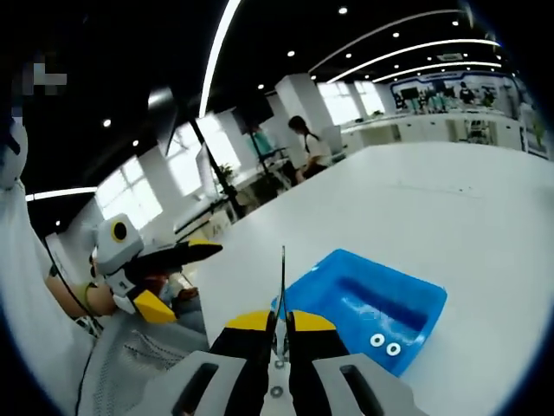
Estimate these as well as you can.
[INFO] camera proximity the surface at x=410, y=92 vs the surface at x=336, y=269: the surface at x=336, y=269
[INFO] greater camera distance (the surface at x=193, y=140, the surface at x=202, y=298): the surface at x=193, y=140
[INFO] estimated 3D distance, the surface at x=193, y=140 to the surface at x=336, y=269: 429.6 cm
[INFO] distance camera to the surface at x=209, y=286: 39.6 cm
